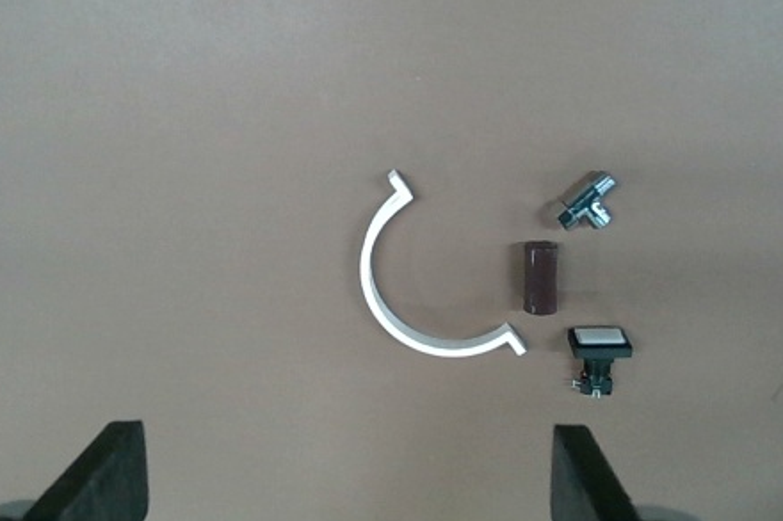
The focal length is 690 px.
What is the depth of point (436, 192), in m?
0.613
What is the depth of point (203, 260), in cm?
63.2
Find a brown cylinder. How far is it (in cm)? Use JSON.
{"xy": [541, 253], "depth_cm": 59.6}
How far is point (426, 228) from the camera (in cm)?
61.9
